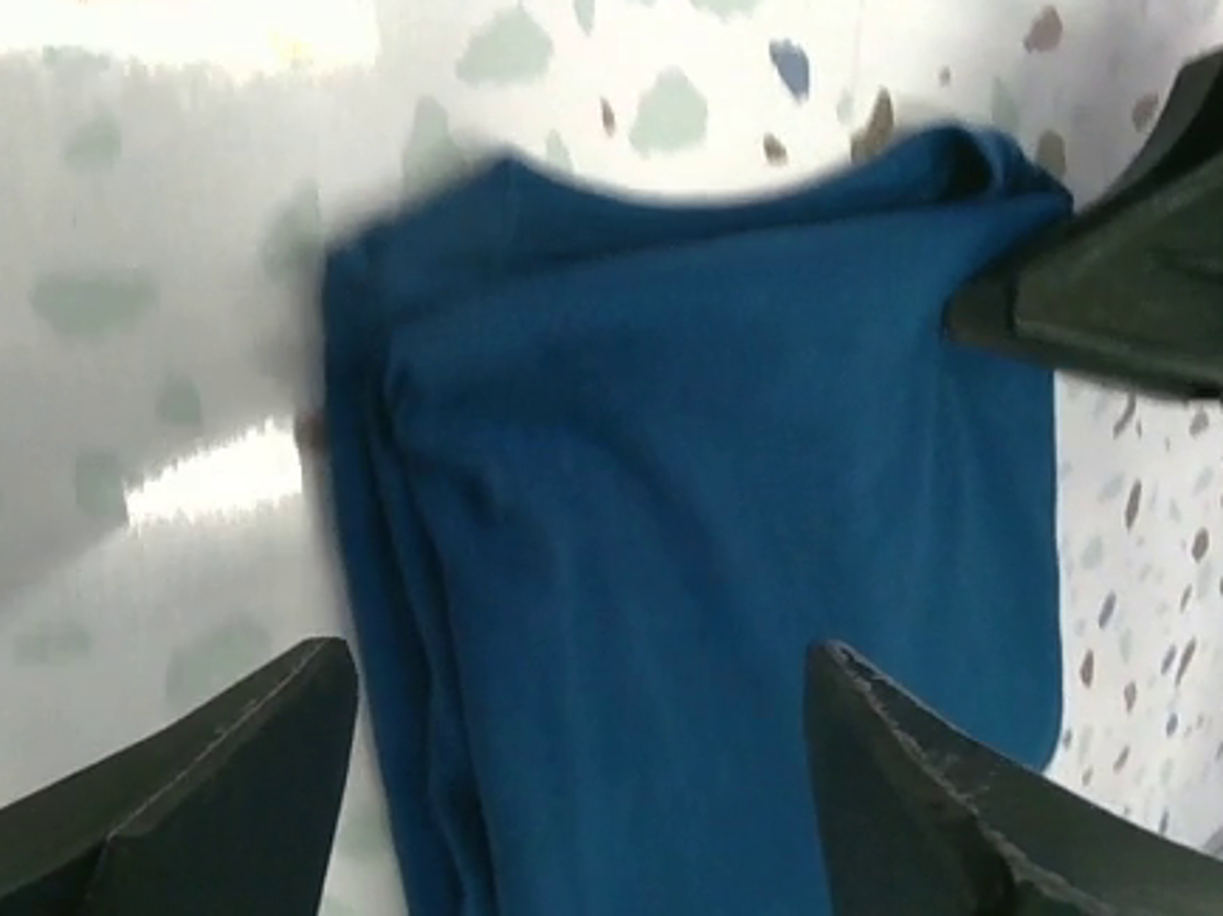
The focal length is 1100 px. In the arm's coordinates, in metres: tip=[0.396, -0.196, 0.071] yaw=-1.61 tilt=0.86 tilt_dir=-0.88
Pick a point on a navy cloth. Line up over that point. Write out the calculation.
Navy cloth: at (652, 443)
Spot straight below the gripper: (365, 543)
Gap right in the picture ~ 0.058 m
Gap up in the picture ~ 0.009 m
Picture right, in the arm's axes = (cos(yaw), sin(yaw)) = (cos(-1.61), sin(-1.61)) = (-0.039, -0.999)
Picture up, in the arm's axes = (-sin(yaw), cos(yaw)) = (0.999, -0.039)
Move = gap right * picture right + gap up * picture up = 0.058 * (-0.039, -0.999) + 0.009 * (0.999, -0.039) = (0.007, -0.058) m
Goal = tip + move = (0.396, -0.196) + (0.007, -0.058) = (0.403, -0.254) m
Length of the move = sqrt(0.007**2 + (-0.058)**2) = 0.058 m
Already lined up (within 0.02 m)? 0.058 >= 0.02, so no
